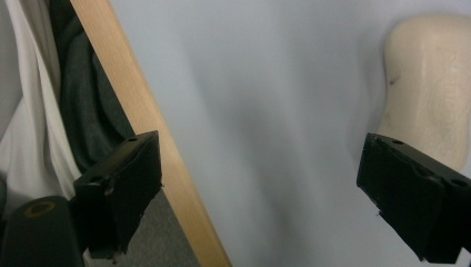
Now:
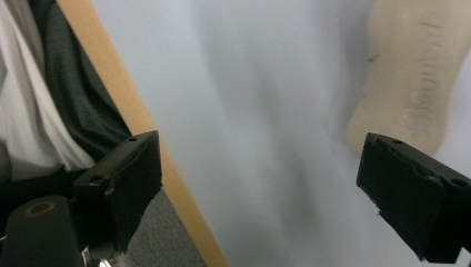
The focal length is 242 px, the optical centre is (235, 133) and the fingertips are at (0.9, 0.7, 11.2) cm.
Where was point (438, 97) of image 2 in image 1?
[460, 114]
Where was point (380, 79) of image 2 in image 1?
[403, 99]
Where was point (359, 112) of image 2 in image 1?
[383, 132]
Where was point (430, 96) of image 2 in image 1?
[453, 113]
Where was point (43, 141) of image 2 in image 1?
[47, 173]
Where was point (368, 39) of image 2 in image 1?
[387, 64]
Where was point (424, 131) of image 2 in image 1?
[451, 146]
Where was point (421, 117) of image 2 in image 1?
[446, 133]
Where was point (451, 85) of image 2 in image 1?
[469, 103]
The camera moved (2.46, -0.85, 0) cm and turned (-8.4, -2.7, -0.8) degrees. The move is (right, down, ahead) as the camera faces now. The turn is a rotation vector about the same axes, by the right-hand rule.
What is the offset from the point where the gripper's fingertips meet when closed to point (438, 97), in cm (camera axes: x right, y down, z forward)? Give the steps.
Match in image 1: (460, 114)
Lens distortion: small
With the camera's turn undone = (460, 114) rotated by (8.4, 2.7, 0.8) degrees = (488, 79)
Parallax in x = 488 - 438 = 50 px
Pixels from centre = 488 - 235 = 253 px
Depth = (focal length × move right - pixels from centre × move ahead) / parallax = (242 × 2.46 - 253 × 0) / 50 = (595.32 - 0) / 50 = 595.32 / 50 = 11.9 cm
Right of the camera = (x - centre x) × depth / focal length = (438 - 235) × 11.9 / 242 = 10.0 cm
Down from the camera = (y - centre y) × depth / focal length = (97 - 133) × 11.9 / 242 = -1.8 cm
From the fingertips = (right, down, depth) - fingertips = (10.0, -1.8, 11.9) - (0.9, 0.7, 11.2) = (9.1, -2.5, 0.7) cm
Between the fingers? no
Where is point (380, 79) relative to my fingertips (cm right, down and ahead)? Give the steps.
Match in image 1: (403, 99)
Lens distortion: small
With the camera's turn undone = (403, 99) rotated by (8.4, 2.7, 0.8) degrees = (427, 62)
Parallax in x = 427 - 380 = 47 px
Pixels from centre = 427 - 235 = 192 px
Depth = (focal length × move right - pixels from centre × move ahead) / parallax = (242 × 2.46 - 192 × 0) / 47 = (595.32 - 0) / 47 = 595.32 / 47 = 12.7 cm
Right of the camera = (x - centre x) × depth / focal length = (380 - 235) × 12.7 / 242 = 7.6 cm
Down from the camera = (y - centre y) × depth / focal length = (79 - 133) × 12.7 / 242 = -2.8 cm
From the fingertips = (right, down, depth) - fingertips = (7.6, -2.8, 12.7) - (0.9, 0.7, 11.2) = (6.7, -3.5, 1.5) cm
Between the fingers? no
